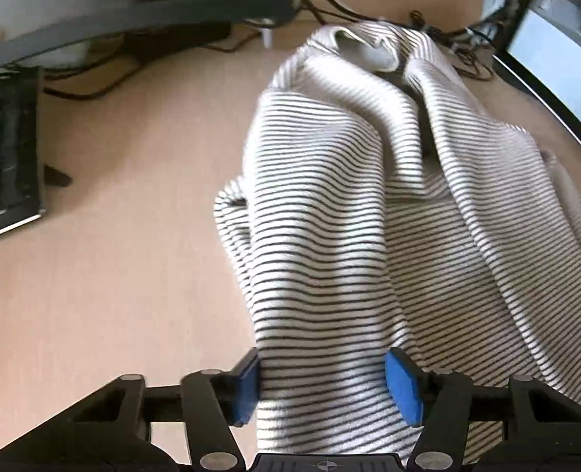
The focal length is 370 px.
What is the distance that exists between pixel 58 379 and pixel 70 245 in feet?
0.268

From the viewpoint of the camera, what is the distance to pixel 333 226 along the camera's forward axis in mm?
156

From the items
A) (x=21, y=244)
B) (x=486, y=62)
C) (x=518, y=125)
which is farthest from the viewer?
(x=486, y=62)

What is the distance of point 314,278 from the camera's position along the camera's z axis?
0.144 metres

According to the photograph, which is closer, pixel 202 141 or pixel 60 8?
pixel 60 8

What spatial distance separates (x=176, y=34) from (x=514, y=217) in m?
0.353

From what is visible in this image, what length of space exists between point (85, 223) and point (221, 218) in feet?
0.296

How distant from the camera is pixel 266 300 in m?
0.136

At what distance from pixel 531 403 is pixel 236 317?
0.144 metres

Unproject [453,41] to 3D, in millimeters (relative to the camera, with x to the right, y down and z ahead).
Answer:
(216, -275, 424)

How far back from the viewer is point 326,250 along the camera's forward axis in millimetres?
150

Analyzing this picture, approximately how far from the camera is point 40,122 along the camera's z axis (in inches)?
8.23

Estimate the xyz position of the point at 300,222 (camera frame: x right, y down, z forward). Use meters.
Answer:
(0.004, -0.006, 0.151)

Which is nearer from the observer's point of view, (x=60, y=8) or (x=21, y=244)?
(x=60, y=8)

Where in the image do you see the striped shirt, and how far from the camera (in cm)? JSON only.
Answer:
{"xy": [373, 238], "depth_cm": 15.5}

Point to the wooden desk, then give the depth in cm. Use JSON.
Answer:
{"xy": [119, 258], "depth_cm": 19.7}

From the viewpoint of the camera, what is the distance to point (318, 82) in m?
0.236

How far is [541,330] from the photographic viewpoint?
0.165 m

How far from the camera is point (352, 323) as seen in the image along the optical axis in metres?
0.141
